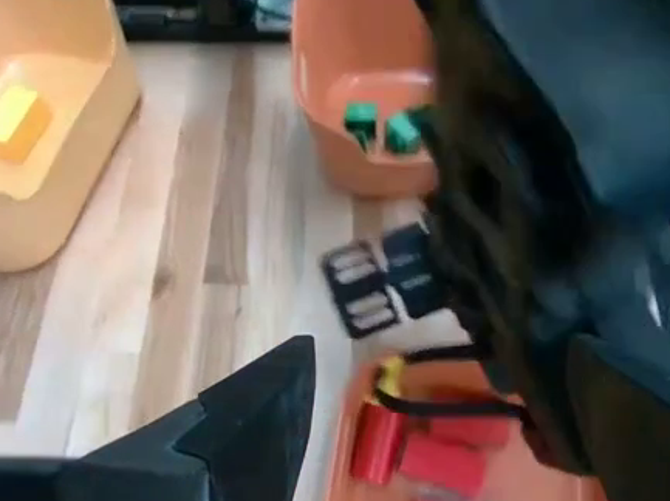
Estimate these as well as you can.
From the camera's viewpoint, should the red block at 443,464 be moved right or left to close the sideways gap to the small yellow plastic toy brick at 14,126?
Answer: Left
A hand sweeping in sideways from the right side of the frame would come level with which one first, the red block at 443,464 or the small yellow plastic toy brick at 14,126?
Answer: The red block
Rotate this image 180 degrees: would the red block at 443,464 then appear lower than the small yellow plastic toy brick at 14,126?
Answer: No
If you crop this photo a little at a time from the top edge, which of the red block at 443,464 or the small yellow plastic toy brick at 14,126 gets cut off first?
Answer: The small yellow plastic toy brick
